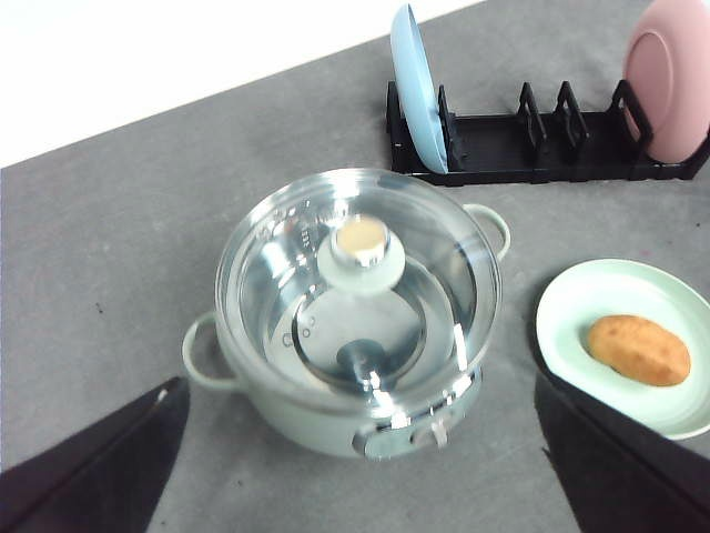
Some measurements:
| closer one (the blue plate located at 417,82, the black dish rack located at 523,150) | blue plate |
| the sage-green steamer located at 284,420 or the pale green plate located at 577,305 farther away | pale green plate |
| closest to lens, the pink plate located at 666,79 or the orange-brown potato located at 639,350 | orange-brown potato |
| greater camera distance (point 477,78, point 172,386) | point 477,78 |
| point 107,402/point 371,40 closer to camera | point 107,402 |
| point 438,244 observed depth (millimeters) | 501 |
